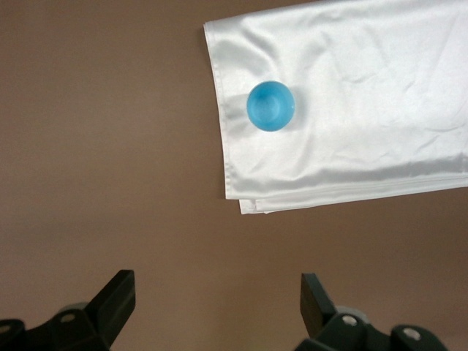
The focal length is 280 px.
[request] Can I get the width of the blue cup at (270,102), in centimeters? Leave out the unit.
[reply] 7.2
